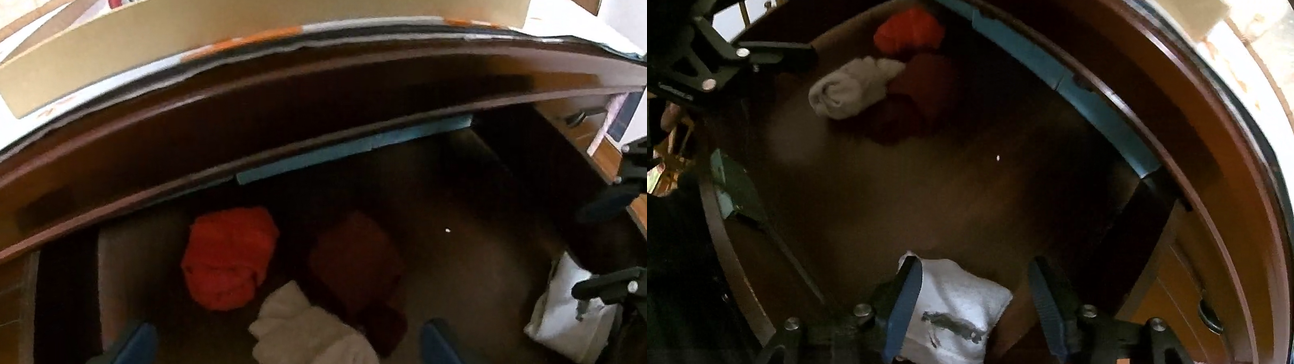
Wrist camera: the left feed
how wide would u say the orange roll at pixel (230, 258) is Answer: 5.7 cm.
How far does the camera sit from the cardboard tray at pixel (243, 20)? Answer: 11.5 cm.
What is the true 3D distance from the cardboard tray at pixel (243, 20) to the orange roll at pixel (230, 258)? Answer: 13.9 cm.
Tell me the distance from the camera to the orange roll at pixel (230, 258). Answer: 20.4 cm.
